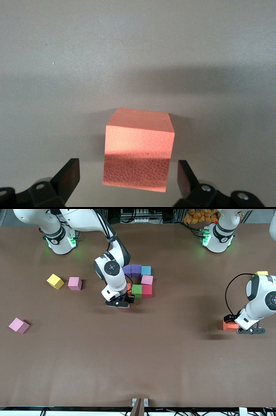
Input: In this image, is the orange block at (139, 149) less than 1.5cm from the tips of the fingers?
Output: no
